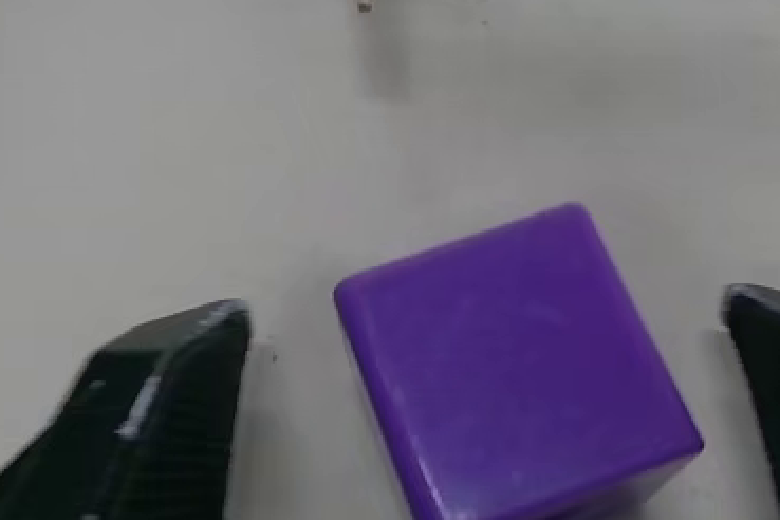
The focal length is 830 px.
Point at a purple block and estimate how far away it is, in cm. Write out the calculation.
Location: (525, 398)
Opposite edges: (384, 432), (646, 330)
Size in the image = √((646 - 384)² + (432 - 330)²) = 281 px
Physical size ≈ 2.8 cm
Distance = focal length × physical size / size in the image = 830 × 2.8 / 281 = 8.3 cm
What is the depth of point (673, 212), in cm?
11.0
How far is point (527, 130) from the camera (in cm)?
11.8
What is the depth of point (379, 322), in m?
0.083
